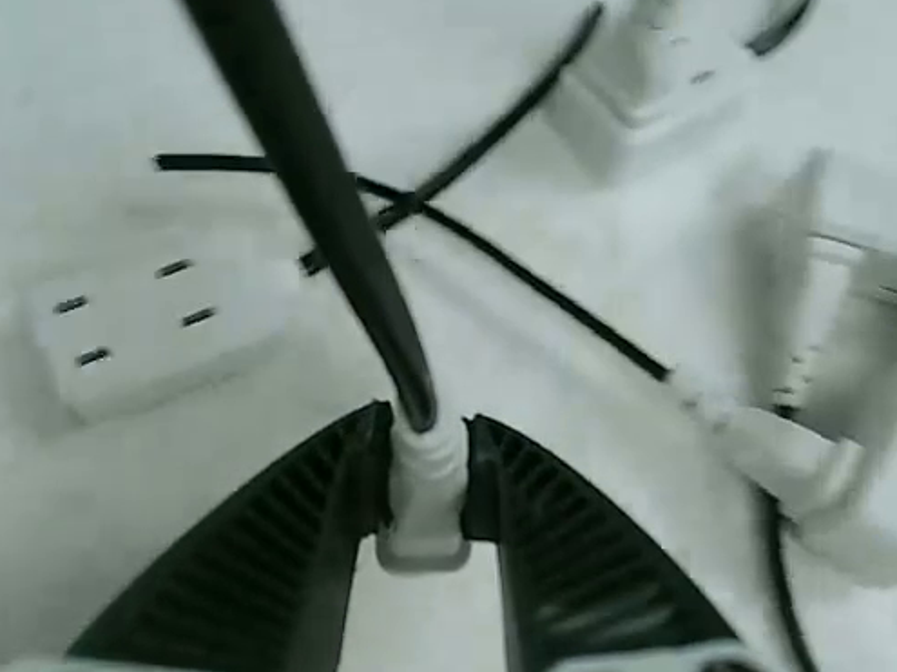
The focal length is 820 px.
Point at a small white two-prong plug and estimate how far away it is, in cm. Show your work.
Location: (419, 517)
Endpoints: (388, 489), (466, 489)
Span in the image = 466 - 388 = 78 px
Physical span: about 1.2 cm
Distance from the camera = focal length * physical span / span in the image = 820 * 1.2 / 78 = 12.6 cm
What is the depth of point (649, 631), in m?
0.084
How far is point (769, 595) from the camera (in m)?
0.179
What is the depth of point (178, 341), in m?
0.191
